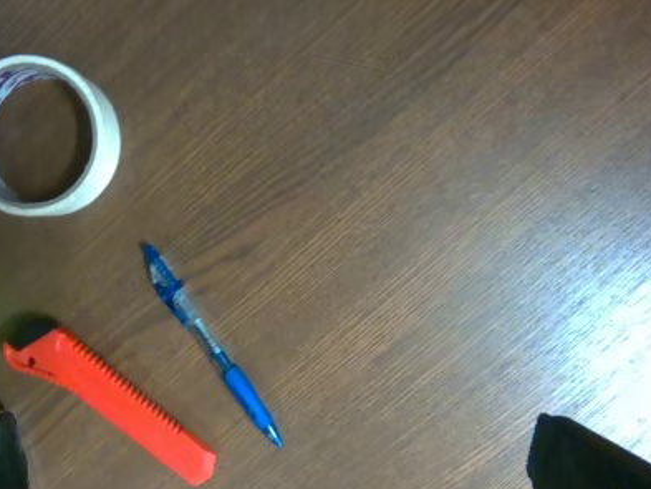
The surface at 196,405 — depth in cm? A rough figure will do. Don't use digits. Thirty-three centimetres
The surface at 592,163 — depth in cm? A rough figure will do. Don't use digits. Thirty-two centimetres
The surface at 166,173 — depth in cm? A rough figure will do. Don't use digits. Thirty-two centimetres
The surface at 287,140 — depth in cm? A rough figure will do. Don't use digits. Thirty-two centimetres
